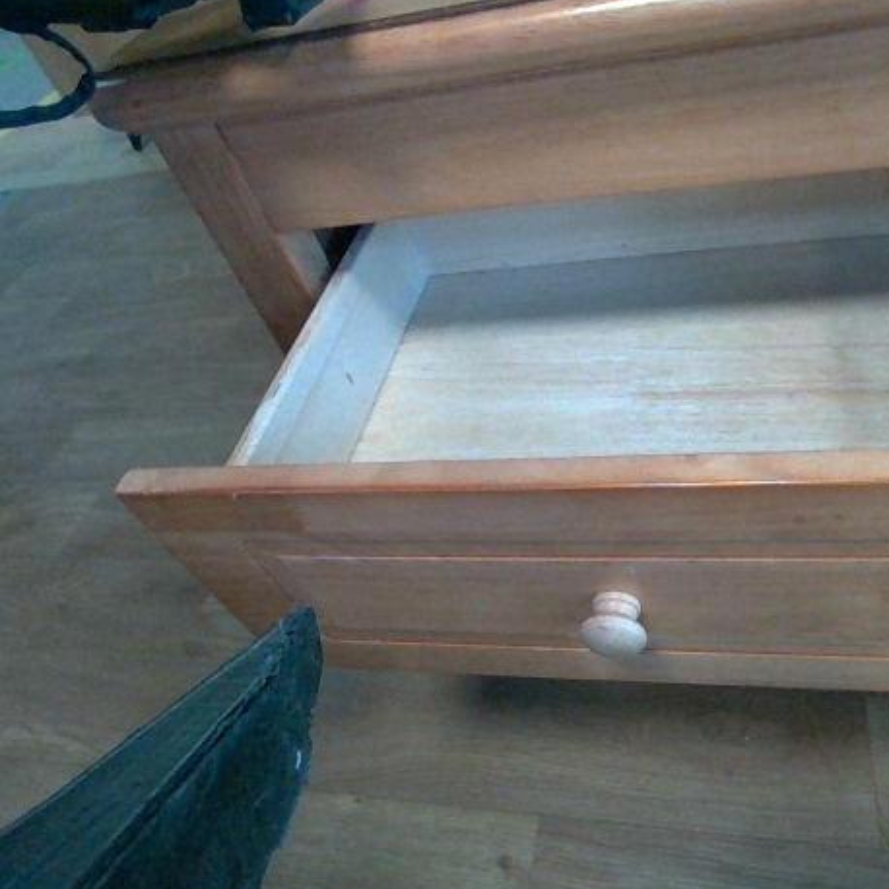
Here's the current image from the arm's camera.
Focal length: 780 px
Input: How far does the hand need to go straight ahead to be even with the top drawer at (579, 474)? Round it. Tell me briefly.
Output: Looks like 14 centimeters.
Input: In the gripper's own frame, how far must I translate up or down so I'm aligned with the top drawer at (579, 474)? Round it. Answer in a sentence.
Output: It's 6 centimeters down.
